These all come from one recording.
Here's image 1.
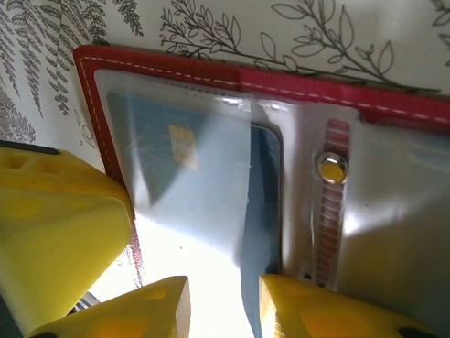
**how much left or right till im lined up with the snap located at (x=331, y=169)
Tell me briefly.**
20 mm to the right, roughly.

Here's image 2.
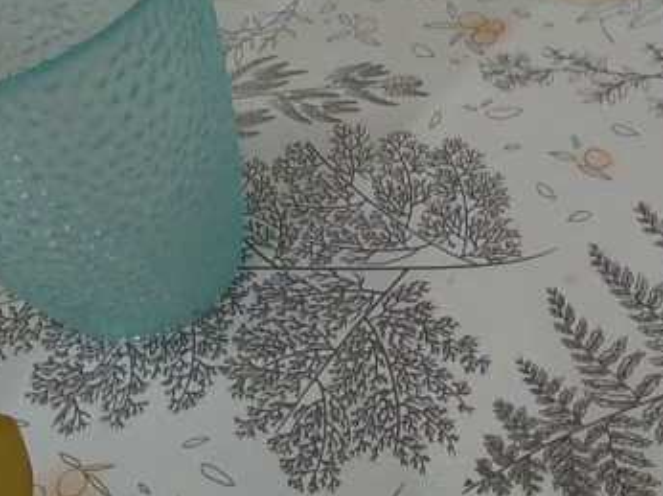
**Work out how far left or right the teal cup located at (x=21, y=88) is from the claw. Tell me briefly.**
About 56 mm to the left.

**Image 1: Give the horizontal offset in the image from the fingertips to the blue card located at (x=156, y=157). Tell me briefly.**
Roughly 19 mm to the left.

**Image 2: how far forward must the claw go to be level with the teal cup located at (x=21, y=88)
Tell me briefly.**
36 mm along the approach axis.

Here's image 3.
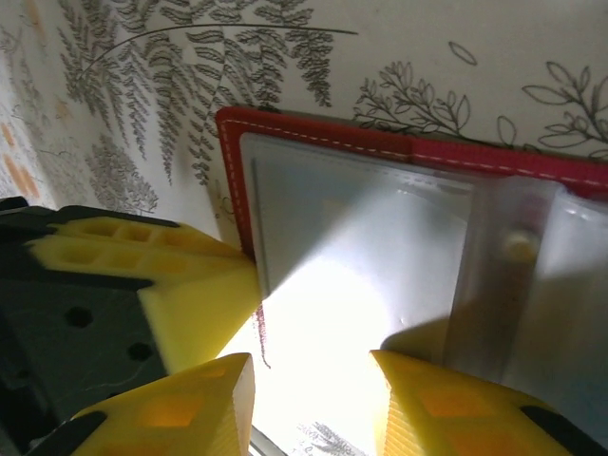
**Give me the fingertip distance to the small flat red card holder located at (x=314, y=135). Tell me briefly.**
approx 57 mm

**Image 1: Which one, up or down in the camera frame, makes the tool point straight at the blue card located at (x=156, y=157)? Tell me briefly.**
Move up in the image.

